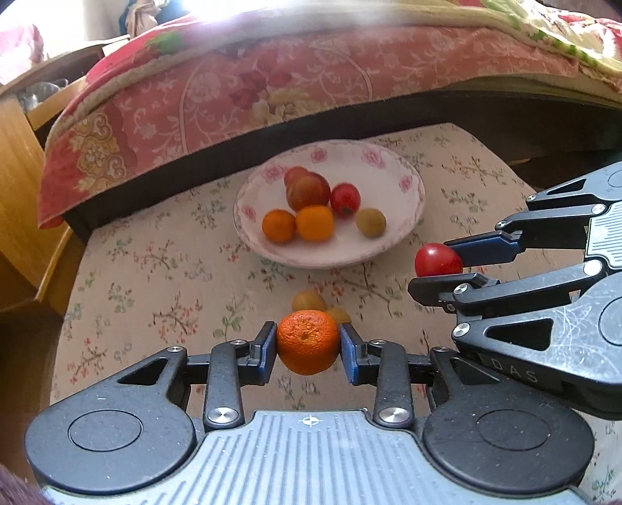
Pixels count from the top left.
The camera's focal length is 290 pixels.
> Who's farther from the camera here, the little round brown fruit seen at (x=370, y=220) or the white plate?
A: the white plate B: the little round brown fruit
A
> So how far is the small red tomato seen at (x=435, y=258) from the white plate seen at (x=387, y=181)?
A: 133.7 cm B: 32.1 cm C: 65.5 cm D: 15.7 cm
D
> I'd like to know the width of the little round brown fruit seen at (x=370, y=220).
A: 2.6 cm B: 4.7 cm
A
